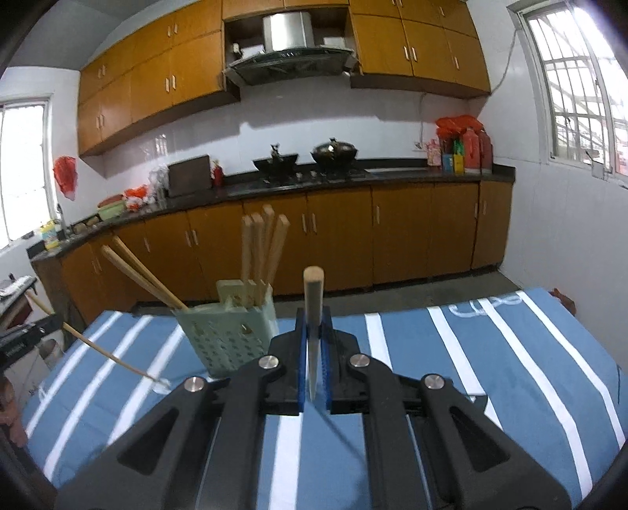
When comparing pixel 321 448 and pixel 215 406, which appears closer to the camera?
pixel 215 406

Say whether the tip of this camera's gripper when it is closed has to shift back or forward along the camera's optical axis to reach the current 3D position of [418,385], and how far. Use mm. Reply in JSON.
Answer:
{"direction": "back", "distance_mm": 62}

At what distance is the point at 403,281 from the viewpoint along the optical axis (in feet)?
5.430

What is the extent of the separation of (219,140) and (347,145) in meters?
1.052

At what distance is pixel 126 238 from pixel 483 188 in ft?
8.508

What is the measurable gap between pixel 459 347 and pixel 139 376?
0.568 m

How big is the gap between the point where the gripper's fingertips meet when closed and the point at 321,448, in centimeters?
21.2

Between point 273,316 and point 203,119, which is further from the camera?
point 203,119

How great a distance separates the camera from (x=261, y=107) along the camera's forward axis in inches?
63.61

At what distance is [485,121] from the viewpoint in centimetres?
140.6

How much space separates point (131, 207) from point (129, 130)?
27.00 inches

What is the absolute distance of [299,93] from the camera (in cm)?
158.1

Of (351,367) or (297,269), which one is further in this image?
(297,269)

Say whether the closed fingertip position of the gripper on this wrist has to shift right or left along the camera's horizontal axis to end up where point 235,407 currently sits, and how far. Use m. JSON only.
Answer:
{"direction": "left", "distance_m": 0.022}

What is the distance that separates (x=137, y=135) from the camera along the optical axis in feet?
5.218

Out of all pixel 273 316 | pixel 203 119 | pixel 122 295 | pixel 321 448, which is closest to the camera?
pixel 321 448

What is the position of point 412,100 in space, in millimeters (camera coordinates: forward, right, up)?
(1582, 834, 1297)

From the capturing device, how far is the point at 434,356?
1.083 feet

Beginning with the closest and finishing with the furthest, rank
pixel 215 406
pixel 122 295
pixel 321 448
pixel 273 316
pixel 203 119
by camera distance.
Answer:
1. pixel 215 406
2. pixel 321 448
3. pixel 273 316
4. pixel 122 295
5. pixel 203 119

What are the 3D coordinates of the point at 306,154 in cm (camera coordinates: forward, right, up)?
(177.3, -5.1, 79.1)

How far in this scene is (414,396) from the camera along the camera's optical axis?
0.065 m

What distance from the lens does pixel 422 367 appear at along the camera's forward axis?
31.5 centimetres

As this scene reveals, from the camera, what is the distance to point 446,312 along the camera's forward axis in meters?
0.423

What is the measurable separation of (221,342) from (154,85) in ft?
6.362

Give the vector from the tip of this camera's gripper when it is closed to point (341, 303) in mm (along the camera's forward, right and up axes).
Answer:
(1413, 184, -272)

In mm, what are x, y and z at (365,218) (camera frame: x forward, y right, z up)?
(1407, 315, 222)

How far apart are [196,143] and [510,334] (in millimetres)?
2222
